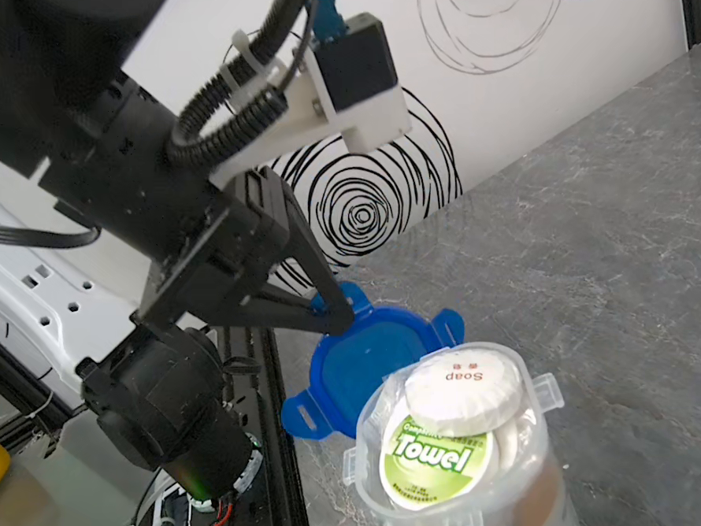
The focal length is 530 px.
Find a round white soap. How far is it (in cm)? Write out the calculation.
Location: (462, 389)
Edge pixels: (408, 406), (521, 377)
Size in pixels = √((521 - 408)² + (406 - 377)²) = 117 px
Physical size ≈ 4.5 cm
Depth = focal length × physical size / size in pixels = 530 × 4.5 / 117 = 20.4 cm
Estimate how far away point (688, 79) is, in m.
0.63
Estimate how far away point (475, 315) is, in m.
0.48
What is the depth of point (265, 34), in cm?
18.7
